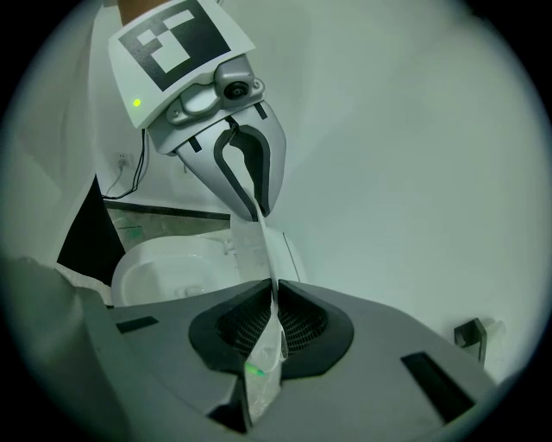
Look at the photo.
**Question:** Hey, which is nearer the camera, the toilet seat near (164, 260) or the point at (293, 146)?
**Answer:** For the toilet seat near (164, 260) versus the point at (293, 146), closer to the camera is the toilet seat near (164, 260).

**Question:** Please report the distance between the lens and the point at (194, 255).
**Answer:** The depth at the point at (194, 255) is 0.404 metres.

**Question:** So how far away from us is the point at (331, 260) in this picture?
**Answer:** The picture puts the point at (331, 260) at a depth of 0.577 metres.

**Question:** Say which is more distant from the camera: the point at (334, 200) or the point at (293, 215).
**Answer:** Between the point at (293, 215) and the point at (334, 200), the one that lies farther from the camera is the point at (293, 215).

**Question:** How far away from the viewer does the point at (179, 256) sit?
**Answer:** Relative to the camera, the point at (179, 256) sits at a depth of 0.377 metres.

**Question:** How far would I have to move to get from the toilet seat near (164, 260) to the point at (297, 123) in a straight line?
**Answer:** The vector from the toilet seat near (164, 260) to the point at (297, 123) has a length of 0.751 metres.

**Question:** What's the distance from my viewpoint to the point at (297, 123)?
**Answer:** The picture puts the point at (297, 123) at a depth of 0.515 metres.

